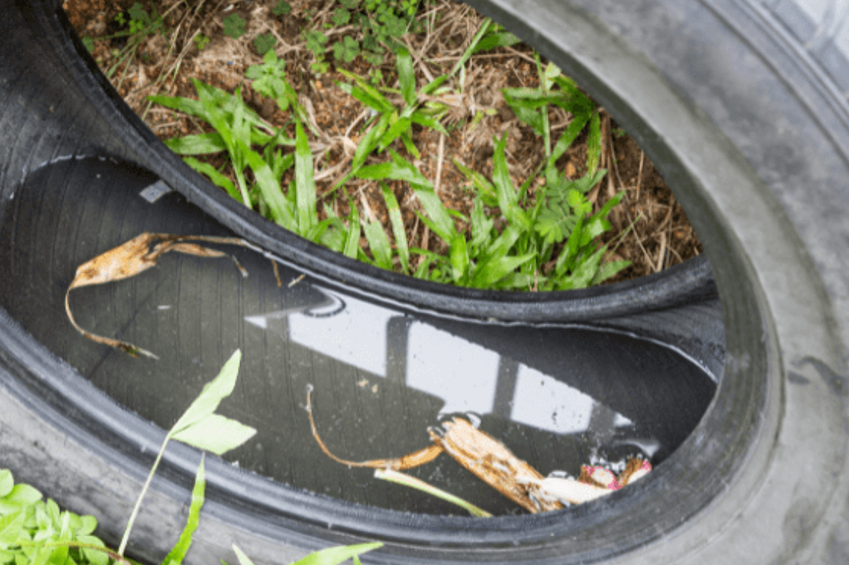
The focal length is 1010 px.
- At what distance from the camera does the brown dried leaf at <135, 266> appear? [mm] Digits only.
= 559
